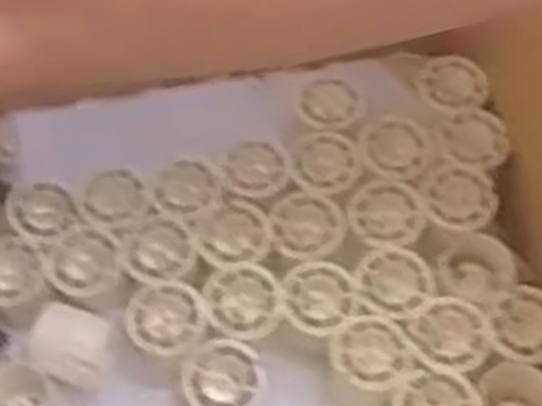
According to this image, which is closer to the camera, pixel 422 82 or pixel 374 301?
pixel 374 301

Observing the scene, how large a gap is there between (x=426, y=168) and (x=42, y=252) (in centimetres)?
29.5

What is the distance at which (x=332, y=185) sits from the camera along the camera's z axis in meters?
0.883

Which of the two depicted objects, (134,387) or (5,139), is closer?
(134,387)

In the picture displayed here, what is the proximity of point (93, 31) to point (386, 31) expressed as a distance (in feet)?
0.282

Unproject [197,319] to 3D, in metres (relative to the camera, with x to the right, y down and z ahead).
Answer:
(-0.053, 0.082, 0.833)

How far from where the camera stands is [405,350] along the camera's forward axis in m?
0.818

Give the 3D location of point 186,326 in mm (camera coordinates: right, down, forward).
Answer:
(-60, 87, 831)

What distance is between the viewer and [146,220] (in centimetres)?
86.6

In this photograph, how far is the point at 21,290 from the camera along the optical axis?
0.848m

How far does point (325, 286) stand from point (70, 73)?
0.519 meters

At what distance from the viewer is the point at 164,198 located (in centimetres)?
87.3

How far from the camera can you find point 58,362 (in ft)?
2.719

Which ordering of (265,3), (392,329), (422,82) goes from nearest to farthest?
(265,3) < (392,329) < (422,82)

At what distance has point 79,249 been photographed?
2.822 ft

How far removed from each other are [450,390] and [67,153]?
37.4 centimetres

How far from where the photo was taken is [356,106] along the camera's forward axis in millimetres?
916

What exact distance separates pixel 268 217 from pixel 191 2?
0.546 m

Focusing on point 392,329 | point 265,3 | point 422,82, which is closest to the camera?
point 265,3

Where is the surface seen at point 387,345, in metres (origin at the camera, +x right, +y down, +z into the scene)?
(0.082, 0.100, 0.821)

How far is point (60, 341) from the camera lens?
0.831m

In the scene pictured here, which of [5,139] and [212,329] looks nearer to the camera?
[212,329]

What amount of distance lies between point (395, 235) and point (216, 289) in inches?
5.44
